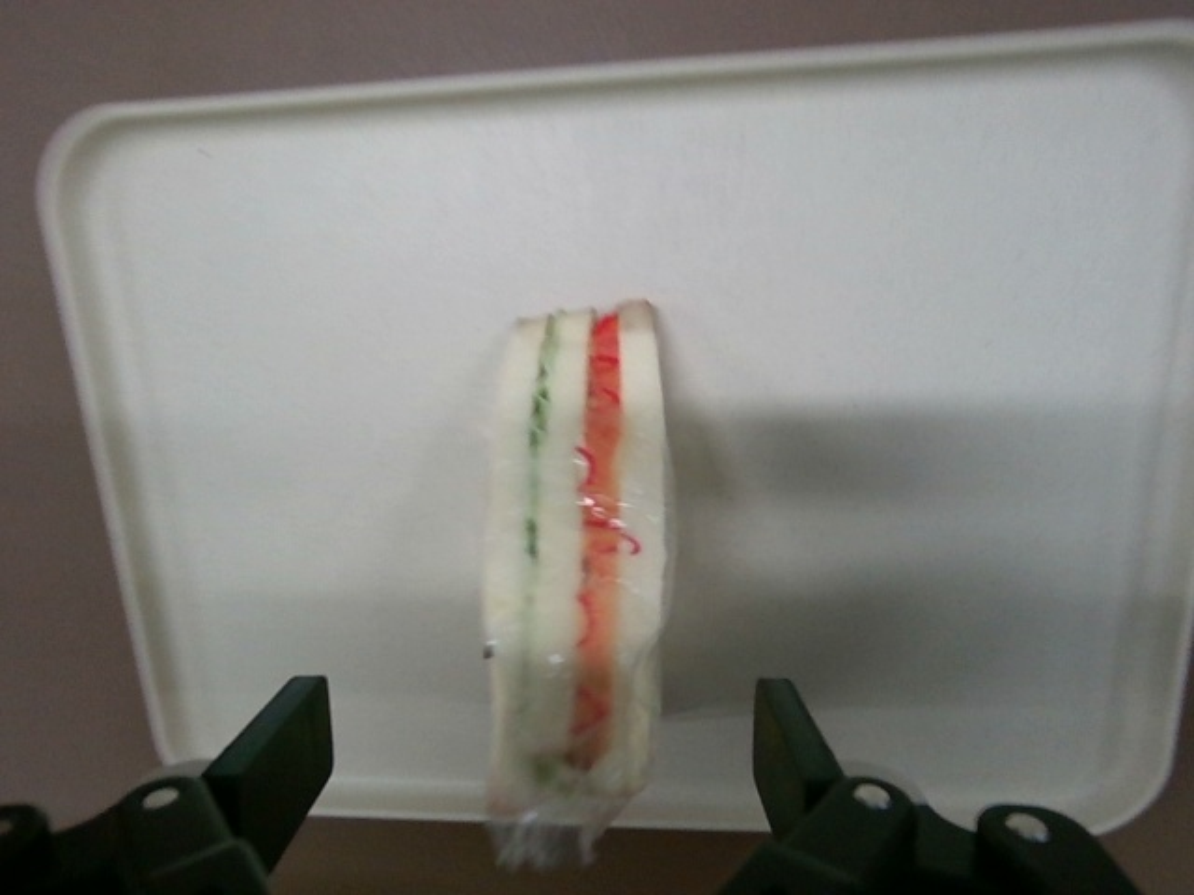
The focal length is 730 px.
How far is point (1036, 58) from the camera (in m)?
0.211
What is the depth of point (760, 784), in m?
0.141
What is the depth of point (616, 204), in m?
0.232
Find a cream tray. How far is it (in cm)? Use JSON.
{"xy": [896, 280], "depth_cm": 22.9}
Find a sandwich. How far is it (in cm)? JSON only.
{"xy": [573, 562], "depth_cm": 18.9}
